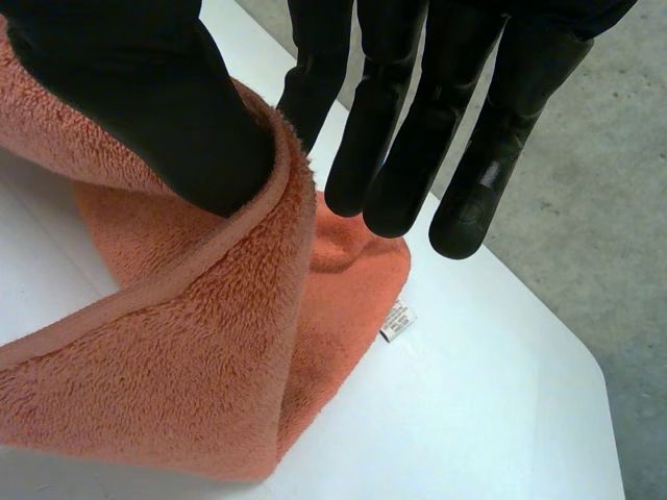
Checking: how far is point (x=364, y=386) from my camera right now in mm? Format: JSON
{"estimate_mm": 300}

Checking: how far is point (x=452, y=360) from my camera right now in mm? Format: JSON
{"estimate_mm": 385}

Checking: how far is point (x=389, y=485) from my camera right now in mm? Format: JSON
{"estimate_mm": 255}

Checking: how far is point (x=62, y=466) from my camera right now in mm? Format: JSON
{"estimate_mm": 174}

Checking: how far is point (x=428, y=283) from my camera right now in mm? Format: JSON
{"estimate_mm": 460}

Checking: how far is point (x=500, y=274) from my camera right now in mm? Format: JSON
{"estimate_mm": 615}

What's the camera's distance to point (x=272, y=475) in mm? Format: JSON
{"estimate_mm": 219}

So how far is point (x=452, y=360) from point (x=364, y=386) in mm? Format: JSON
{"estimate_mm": 125}

